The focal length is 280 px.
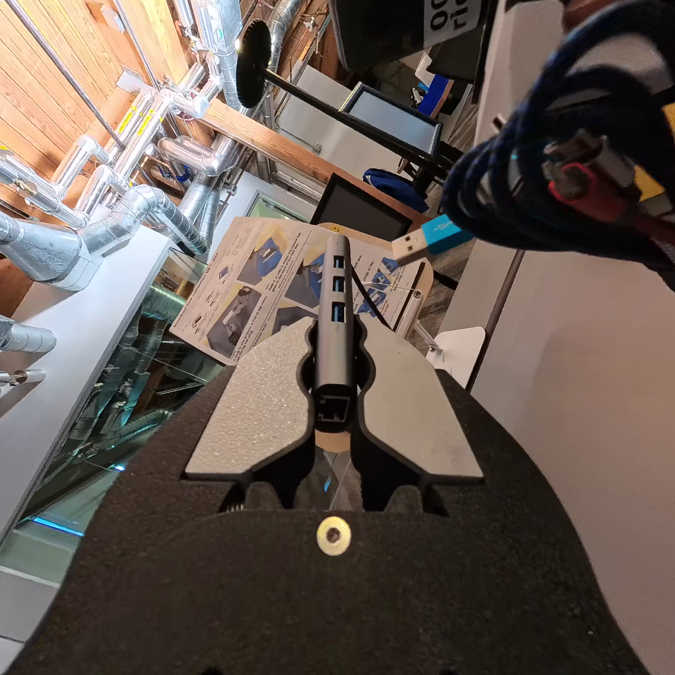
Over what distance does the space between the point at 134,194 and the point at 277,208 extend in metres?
2.193

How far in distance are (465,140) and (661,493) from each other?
16.538ft

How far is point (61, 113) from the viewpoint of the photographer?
226.7 centimetres

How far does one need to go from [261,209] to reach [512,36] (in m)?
4.787

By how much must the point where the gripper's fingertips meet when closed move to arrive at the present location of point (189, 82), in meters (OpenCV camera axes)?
(-1.323, -2.277, 2.393)

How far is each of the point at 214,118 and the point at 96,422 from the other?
3.671 metres

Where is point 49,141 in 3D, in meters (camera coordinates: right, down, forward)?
(-2.318, -1.572, 2.276)

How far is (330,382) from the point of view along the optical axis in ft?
0.293

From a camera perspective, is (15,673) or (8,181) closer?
(15,673)

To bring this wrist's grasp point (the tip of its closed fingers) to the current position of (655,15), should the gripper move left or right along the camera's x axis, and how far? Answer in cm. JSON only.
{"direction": "right", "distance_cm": 5.8}

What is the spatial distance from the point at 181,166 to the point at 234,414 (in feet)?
13.275

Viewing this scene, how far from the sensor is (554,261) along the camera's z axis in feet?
1.293

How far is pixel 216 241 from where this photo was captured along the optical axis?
12.697ft

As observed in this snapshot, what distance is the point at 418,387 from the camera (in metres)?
0.087

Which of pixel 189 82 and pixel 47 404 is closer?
pixel 47 404

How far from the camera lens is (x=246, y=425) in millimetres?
74

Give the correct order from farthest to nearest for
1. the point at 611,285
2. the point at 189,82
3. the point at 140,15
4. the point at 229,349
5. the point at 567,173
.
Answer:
the point at 189,82 > the point at 140,15 > the point at 229,349 > the point at 611,285 > the point at 567,173

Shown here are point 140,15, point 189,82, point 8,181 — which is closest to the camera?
point 8,181

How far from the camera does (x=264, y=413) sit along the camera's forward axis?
0.254 feet

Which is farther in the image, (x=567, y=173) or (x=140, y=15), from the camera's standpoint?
(x=140, y=15)

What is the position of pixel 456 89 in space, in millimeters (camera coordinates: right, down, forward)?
(817, -1710, 1950)

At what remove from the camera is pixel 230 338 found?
485 millimetres

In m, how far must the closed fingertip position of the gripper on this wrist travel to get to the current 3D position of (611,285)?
0.335

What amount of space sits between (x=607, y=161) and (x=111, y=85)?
154.81 inches

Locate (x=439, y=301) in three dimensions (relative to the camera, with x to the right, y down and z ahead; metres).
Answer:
(0.898, -0.315, 2.499)

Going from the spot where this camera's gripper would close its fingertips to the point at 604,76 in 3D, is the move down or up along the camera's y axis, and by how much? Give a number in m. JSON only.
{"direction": "up", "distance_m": 0.040}

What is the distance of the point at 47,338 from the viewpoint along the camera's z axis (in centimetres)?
227.6
